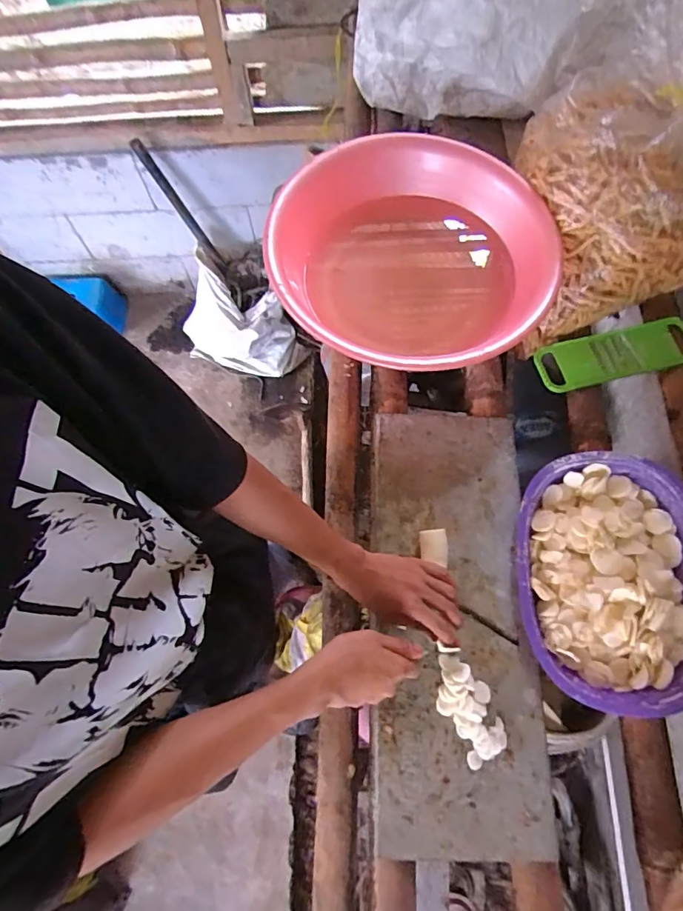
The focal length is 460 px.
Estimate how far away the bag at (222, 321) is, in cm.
161.7
